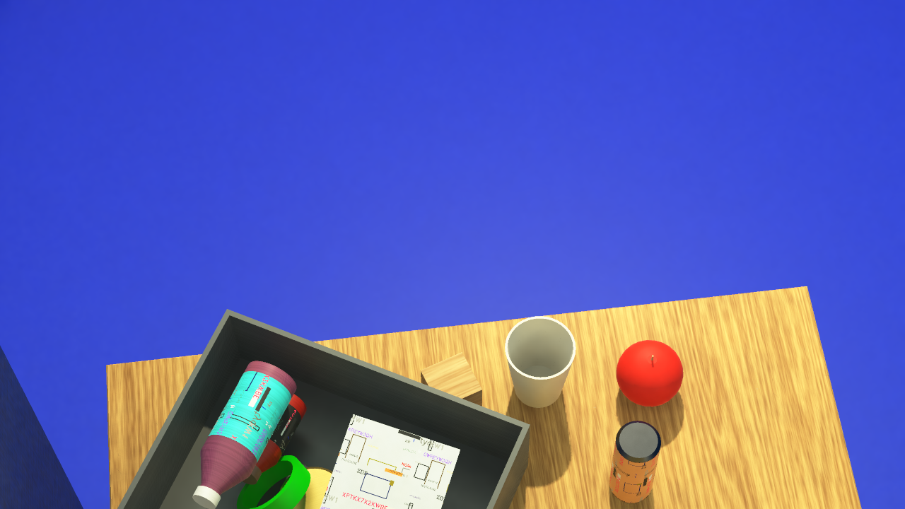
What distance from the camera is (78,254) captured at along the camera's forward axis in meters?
3.395

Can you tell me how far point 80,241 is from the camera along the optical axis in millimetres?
3408

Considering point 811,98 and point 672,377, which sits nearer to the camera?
point 672,377

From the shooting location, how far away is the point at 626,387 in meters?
2.258

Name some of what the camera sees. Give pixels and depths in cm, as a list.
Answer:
- can [634, 461]: 212.3 cm

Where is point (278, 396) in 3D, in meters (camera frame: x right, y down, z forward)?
(-0.205, 0.168, 2.163)

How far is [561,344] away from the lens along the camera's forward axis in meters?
2.263

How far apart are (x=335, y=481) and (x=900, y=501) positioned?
53.28 inches

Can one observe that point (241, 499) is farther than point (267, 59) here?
No

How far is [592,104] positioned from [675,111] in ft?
0.529

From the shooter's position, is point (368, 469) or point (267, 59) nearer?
point (368, 469)

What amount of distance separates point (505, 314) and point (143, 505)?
1.249 meters

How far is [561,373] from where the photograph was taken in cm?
220.5

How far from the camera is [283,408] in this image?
217.5 centimetres

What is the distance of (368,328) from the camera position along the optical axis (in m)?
3.310

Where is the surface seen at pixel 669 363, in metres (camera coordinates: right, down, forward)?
(0.266, 0.133, 2.250)

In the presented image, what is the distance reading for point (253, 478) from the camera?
2181mm

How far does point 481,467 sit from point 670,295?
3.772ft
